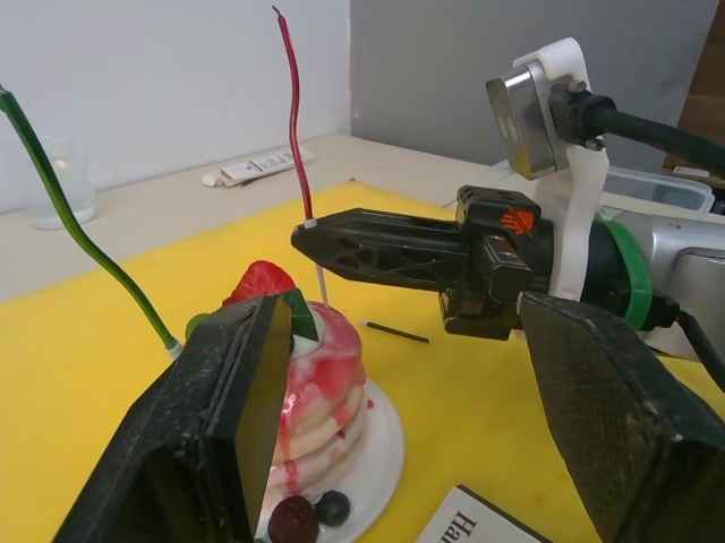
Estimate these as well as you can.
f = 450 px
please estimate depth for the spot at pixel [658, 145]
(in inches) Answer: 4.4 inches.
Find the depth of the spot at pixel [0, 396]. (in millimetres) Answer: 260 millimetres.
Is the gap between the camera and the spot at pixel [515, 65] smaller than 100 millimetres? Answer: No.
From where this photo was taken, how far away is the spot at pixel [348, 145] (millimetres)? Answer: 843 millimetres.
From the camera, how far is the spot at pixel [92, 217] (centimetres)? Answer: 53.2 centimetres.
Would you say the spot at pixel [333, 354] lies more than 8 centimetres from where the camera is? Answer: Yes.
